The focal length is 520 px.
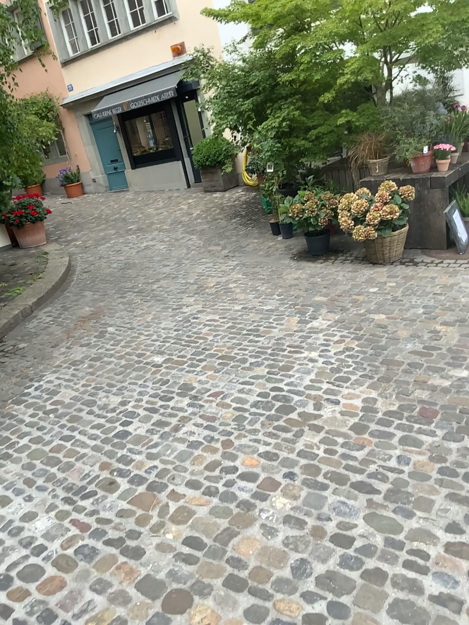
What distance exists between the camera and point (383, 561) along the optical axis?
1829mm

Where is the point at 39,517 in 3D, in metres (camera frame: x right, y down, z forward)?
(-0.90, 0.98, 2.39)

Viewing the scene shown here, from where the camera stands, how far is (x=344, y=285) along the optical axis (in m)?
4.59

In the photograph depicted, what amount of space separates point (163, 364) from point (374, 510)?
2.01m

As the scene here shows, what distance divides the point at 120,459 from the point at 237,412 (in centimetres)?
68

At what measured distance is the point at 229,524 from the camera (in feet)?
6.99

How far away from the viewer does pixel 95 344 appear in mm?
4324

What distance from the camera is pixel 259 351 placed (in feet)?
11.9

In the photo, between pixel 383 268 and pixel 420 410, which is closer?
pixel 420 410

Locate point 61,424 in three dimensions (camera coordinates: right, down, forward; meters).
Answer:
(-1.05, 0.73, 3.17)

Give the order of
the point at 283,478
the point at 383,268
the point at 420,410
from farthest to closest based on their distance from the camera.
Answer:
the point at 383,268
the point at 420,410
the point at 283,478

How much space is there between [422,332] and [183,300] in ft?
7.62

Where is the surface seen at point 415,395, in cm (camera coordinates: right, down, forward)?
(98, 48, 278)

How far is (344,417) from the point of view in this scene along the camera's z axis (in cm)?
271

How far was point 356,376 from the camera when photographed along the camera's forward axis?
310cm

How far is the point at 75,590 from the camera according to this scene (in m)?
1.94

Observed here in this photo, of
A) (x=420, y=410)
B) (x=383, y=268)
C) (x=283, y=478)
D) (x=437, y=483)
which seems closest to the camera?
(x=437, y=483)

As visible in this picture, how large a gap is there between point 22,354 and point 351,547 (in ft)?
11.2

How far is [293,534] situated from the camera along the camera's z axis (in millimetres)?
2023

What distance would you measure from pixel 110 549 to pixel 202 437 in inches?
30.9

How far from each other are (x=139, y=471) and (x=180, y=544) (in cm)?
59

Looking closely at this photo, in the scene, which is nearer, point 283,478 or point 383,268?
point 283,478
